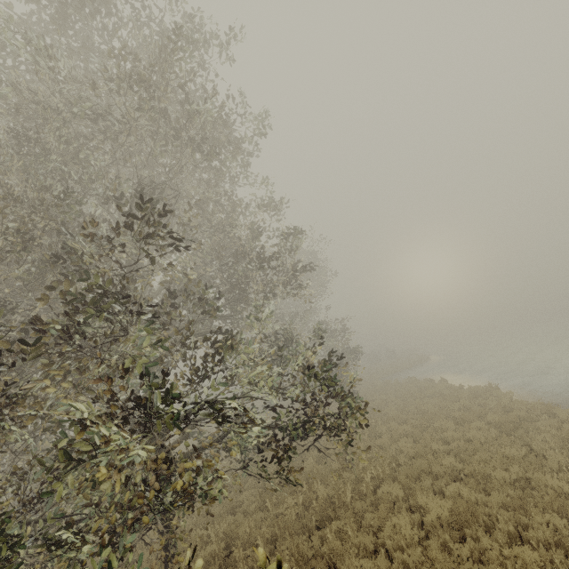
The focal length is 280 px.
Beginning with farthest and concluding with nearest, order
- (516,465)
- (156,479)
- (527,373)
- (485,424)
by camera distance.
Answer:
1. (527,373)
2. (485,424)
3. (516,465)
4. (156,479)

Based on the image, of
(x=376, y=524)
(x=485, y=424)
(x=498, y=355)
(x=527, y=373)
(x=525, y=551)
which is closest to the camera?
(x=525, y=551)

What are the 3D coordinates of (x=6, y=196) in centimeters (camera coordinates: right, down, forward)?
(-493, -155, 505)

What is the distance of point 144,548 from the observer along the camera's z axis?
9211 mm

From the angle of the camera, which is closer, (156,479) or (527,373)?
(156,479)

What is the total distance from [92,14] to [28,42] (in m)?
2.29

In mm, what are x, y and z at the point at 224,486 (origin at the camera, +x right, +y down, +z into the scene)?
(-1633, 5504, 7742)

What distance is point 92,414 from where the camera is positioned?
352cm

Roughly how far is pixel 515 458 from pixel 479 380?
15.3 meters

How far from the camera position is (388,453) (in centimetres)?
1127

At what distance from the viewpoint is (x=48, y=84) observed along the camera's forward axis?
6277mm

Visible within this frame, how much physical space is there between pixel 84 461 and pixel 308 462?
405 inches

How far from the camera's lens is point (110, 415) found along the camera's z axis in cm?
405

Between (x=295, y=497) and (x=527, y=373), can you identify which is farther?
(x=527, y=373)

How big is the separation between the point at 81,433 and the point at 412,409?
18.3m

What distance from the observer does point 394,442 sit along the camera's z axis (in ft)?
40.9

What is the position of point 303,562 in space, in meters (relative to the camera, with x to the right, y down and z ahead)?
(0.46, 6.74, 6.91)

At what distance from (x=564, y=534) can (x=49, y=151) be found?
1365cm

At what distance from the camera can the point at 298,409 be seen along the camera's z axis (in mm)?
7512

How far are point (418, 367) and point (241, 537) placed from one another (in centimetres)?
3208

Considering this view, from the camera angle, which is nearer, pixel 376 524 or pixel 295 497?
pixel 376 524
